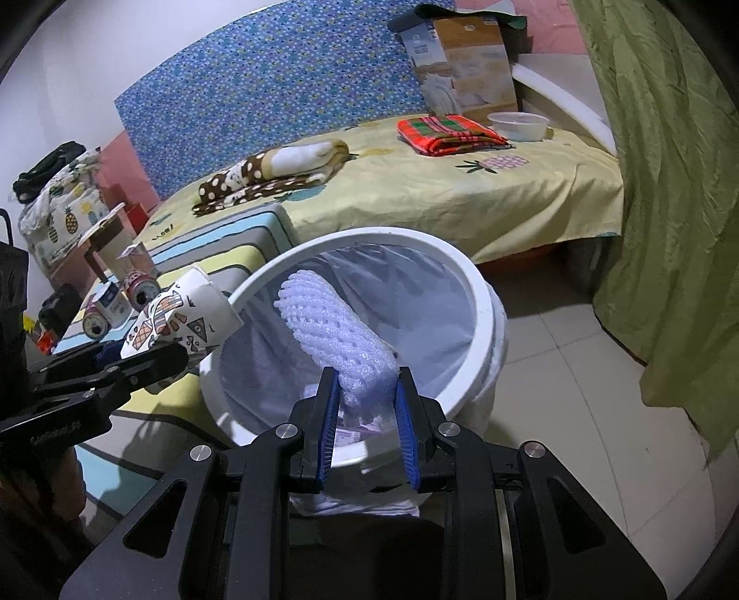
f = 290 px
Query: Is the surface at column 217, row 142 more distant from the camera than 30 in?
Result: yes
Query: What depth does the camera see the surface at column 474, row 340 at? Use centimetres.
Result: Looks like 16.6 cm.
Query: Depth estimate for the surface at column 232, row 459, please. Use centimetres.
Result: 6.7 cm from the camera.
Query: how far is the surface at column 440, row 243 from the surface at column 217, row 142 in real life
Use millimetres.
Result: Estimated: 1521 mm.
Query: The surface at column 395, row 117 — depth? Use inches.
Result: The surface at column 395, row 117 sits about 47.0 in away.
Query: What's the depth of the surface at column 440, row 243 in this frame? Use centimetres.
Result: Estimated at 24.6 cm.
